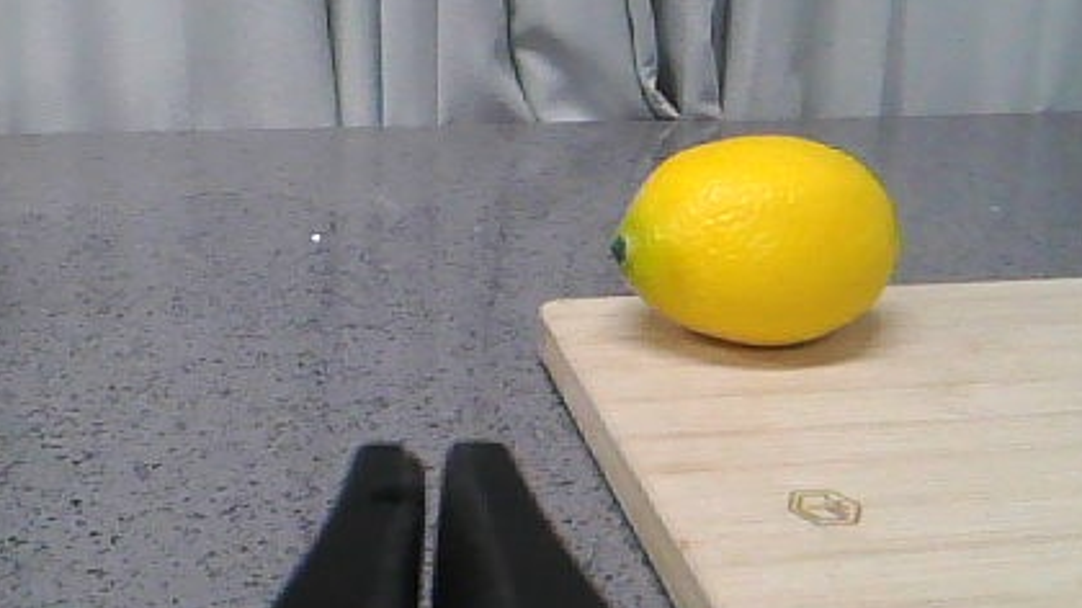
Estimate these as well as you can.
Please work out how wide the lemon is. 8.5 cm
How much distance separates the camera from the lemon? 36.7 cm
